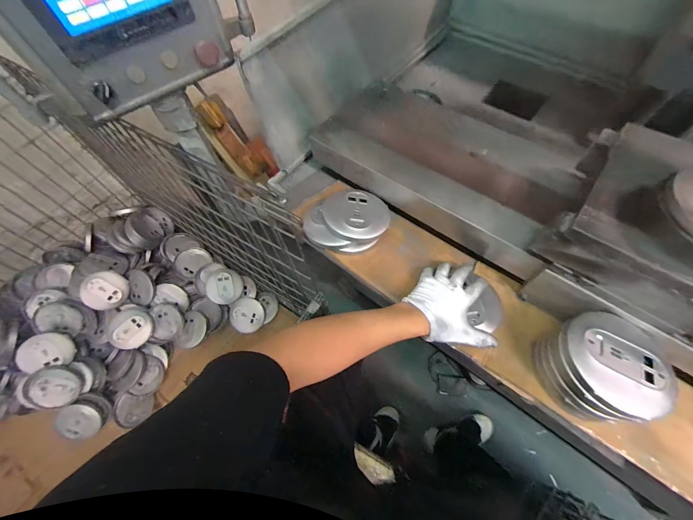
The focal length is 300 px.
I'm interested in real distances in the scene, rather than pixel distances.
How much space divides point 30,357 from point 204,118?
0.960m

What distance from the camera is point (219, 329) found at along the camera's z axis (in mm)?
1064

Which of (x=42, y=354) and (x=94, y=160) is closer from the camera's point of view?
(x=42, y=354)

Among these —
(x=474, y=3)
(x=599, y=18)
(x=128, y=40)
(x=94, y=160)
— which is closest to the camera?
(x=128, y=40)

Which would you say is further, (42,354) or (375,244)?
(42,354)

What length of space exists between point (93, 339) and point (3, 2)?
894mm

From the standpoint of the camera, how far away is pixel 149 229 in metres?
1.103

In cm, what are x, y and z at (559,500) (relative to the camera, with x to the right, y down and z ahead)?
(46.1, 51.9, 64.2)

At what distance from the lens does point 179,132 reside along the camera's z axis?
2.024 ft

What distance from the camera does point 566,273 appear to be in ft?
1.457

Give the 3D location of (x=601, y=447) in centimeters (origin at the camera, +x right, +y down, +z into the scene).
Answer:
(35.3, 26.0, 41.2)

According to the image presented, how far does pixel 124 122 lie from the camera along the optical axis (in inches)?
24.04

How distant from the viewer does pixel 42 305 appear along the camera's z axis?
90.4 cm

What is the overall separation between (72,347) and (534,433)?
1514 millimetres

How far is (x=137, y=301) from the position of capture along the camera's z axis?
994 millimetres

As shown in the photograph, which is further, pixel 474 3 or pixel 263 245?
pixel 474 3

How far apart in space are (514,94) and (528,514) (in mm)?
1039

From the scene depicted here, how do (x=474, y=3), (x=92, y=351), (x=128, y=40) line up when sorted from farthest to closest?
(x=92, y=351) → (x=474, y=3) → (x=128, y=40)

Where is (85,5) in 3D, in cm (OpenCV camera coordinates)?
(-34.0, -33.2, 38.7)

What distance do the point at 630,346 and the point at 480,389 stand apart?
794 mm

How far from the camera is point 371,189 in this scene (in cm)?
60.8

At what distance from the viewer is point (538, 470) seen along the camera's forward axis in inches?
38.62

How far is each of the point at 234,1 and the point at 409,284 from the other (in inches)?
22.85
